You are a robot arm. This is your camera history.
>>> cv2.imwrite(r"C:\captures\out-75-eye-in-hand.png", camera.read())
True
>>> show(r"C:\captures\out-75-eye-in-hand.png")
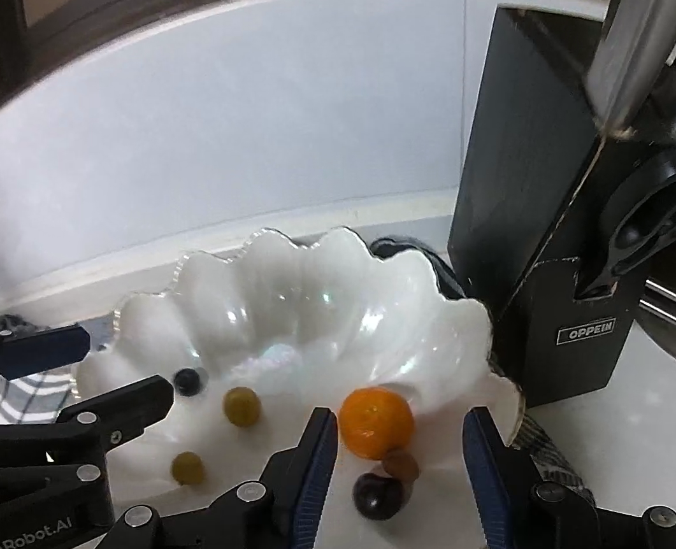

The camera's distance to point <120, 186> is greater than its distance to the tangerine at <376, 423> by 11 centimeters.
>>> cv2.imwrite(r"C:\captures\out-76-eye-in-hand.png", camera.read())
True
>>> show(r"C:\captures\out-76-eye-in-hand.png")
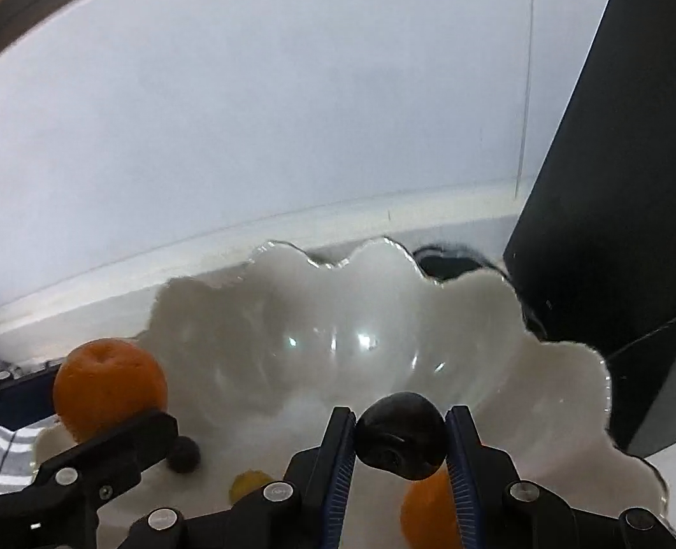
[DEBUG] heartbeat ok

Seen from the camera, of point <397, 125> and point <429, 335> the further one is point <397, 125>.
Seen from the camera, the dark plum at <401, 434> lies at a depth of 10 centimeters.
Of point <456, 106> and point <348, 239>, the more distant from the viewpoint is point <348, 239>.
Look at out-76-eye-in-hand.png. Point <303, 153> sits 24 centimeters from the camera.
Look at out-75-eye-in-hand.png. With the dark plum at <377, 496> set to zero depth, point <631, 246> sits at -6 centimeters.
